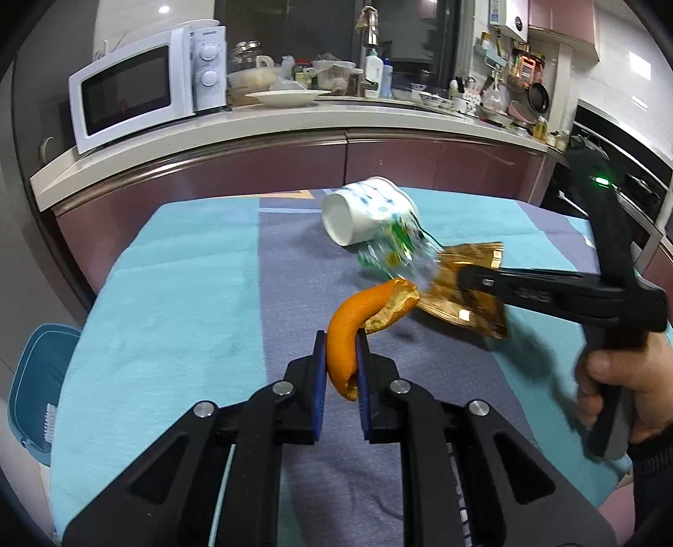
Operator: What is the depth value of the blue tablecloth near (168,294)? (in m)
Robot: 0.196 m.
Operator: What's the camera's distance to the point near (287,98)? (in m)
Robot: 0.519 m.
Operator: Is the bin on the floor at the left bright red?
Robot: No, the bin on the floor at the left is teal blue, not red.
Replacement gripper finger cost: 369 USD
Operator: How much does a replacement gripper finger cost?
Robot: A replacement gripper finger costs 369 USD.
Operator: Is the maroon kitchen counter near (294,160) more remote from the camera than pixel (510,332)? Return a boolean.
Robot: True
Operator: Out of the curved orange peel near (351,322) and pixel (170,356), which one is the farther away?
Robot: Pixel (170,356).
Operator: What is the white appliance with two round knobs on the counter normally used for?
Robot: It is a microwave, normally used for heating food.
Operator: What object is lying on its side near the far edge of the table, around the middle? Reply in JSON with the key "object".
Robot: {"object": "paper cup"}
